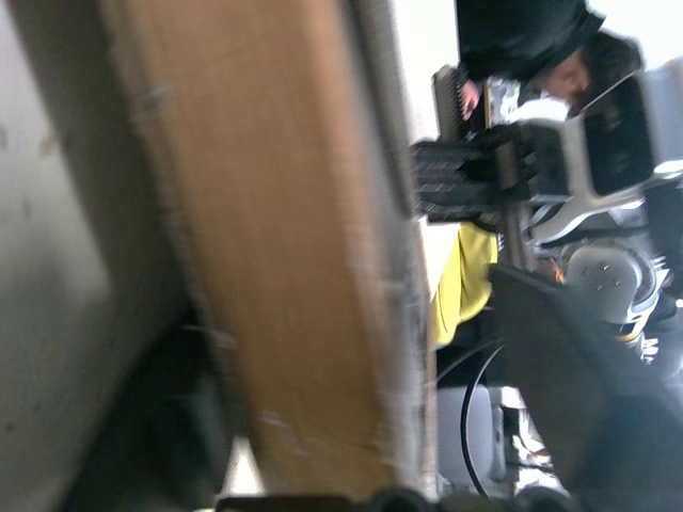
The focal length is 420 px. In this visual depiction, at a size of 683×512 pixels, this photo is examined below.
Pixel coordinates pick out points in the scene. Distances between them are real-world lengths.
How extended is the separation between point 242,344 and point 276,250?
0.017 m

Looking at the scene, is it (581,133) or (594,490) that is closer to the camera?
(594,490)

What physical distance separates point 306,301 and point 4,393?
0.150 feet

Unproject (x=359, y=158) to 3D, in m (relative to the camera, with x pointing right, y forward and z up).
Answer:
(0.002, 0.057, 0.013)

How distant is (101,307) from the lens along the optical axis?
72mm

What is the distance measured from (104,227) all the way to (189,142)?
0.084 ft

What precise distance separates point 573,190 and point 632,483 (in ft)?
0.501

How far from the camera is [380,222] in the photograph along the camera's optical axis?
0.061 meters

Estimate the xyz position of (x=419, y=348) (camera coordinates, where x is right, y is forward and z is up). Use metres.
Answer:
(0.013, 0.071, -0.015)

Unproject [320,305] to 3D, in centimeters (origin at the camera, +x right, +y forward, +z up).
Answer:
(-0.3, 6.2, -0.7)

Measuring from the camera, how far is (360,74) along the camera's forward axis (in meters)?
0.057

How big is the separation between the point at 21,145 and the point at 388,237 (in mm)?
56

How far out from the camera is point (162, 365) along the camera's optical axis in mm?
68

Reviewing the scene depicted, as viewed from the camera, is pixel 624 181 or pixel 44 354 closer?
pixel 44 354

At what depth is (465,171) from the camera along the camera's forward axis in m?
0.184

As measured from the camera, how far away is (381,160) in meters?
0.063

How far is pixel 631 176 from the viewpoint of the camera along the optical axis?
160mm

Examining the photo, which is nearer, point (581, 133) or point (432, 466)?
point (432, 466)

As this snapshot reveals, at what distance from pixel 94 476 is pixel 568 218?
0.196 m

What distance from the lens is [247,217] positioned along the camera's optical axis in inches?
2.43

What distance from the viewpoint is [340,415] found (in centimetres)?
6.7
